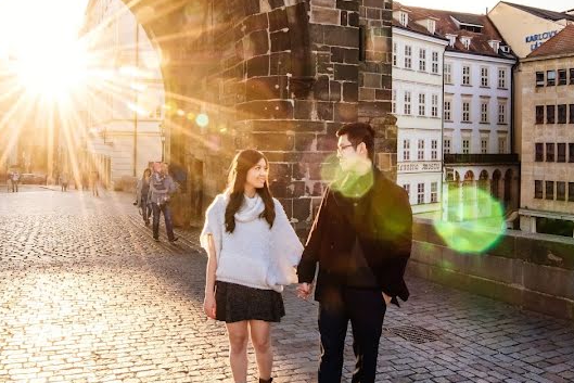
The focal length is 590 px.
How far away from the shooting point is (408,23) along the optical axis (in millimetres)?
40914

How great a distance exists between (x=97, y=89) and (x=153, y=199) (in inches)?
1194

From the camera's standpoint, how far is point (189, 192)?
13.7m

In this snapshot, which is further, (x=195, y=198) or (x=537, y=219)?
(x=537, y=219)

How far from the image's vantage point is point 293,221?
948cm

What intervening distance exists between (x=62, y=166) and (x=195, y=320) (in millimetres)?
37642

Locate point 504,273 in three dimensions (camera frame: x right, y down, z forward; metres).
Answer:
(2.31, 0.87, 6.82)

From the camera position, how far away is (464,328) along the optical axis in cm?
583

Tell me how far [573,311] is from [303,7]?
576 centimetres

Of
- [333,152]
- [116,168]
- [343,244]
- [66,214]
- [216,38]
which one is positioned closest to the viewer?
[343,244]

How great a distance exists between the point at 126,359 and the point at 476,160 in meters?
43.2

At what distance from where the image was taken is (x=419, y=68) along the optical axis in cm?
3993

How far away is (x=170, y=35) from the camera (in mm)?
14126

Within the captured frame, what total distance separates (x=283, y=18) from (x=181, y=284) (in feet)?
15.1

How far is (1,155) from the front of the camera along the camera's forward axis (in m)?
44.2

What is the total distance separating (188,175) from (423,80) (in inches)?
1171

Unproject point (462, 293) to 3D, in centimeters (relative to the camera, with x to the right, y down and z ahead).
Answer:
(200, 116, 726)

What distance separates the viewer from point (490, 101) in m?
46.7

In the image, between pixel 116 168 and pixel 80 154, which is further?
pixel 80 154

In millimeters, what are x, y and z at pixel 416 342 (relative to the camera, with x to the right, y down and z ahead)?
(1080, 1272, 5353)

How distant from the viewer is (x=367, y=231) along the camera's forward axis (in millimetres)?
3420

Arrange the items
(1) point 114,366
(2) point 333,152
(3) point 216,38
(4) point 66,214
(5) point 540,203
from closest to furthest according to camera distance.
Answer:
1. (1) point 114,366
2. (2) point 333,152
3. (3) point 216,38
4. (4) point 66,214
5. (5) point 540,203
